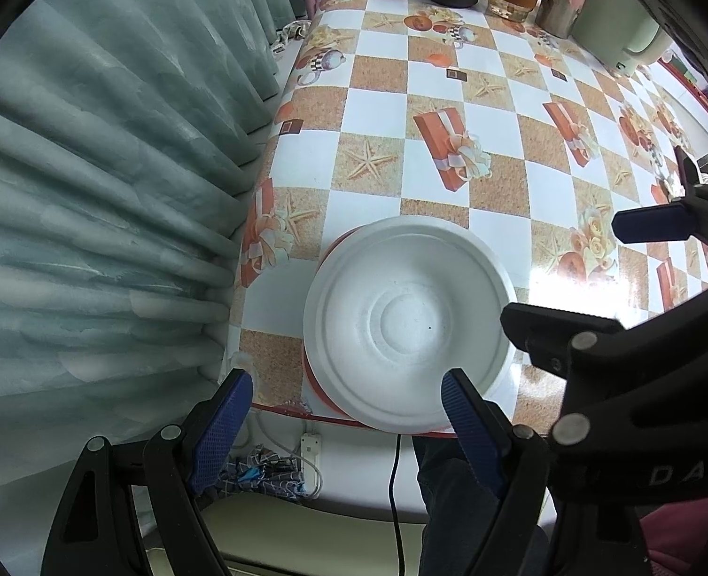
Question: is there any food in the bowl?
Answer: no, the bowl is empty.

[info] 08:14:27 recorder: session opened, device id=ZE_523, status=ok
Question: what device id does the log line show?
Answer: the device id in the log is ZE_523.

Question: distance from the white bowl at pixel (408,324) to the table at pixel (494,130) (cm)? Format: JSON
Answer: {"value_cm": 20.6}

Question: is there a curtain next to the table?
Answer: yes, a curtain hangs along the left side of the table.

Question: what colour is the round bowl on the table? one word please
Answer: white

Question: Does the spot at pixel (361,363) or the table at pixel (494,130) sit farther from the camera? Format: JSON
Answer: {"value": "table at pixel (494,130)"}

